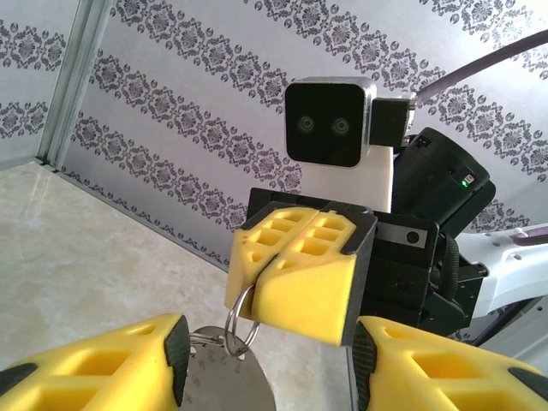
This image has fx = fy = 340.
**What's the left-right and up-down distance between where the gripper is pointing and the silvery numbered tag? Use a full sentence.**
To aim the arm at the silvery numbered tag, jog it 16 mm left and 32 mm down.

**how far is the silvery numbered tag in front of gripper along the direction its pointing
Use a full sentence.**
Along the tool axis, the silvery numbered tag sits beyond the tool tip by 7 mm.

